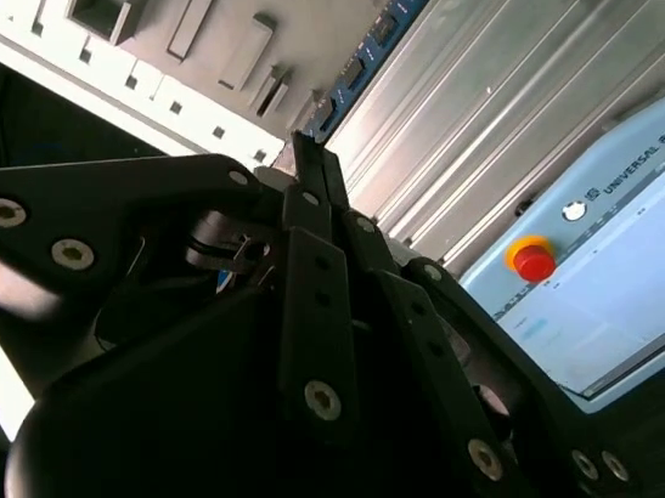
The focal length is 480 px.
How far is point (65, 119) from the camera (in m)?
1.274
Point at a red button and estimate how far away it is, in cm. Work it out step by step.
Position in the image: (534, 261)
Endpoints: (524, 248), (545, 280)
Size in pixels = √((545 - 524)² + (280 - 248)²) = 38 px
Actual size ≈ 2.9 cm
Distance from the camera = focal length · actual size / size in pixels = 480 · 2.9 / 38 = 36.6 cm
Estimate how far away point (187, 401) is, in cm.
6.5
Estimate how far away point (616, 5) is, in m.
0.330
